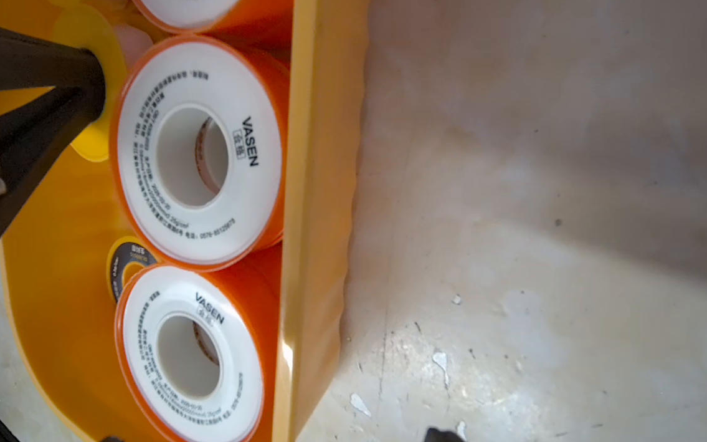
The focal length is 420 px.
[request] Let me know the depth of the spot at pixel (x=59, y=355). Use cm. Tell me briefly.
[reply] 18.9 centimeters.
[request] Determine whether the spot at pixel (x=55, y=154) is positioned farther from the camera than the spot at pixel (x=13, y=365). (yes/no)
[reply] no
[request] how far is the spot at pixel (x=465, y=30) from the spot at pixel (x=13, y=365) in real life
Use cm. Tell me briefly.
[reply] ~43.0 centimeters
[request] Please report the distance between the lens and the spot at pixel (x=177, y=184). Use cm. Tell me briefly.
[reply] I'd say 14.1 centimeters.
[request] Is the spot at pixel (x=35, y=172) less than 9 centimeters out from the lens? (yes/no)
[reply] no
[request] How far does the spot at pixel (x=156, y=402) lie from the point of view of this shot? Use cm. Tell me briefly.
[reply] Depth: 16.1 centimeters.
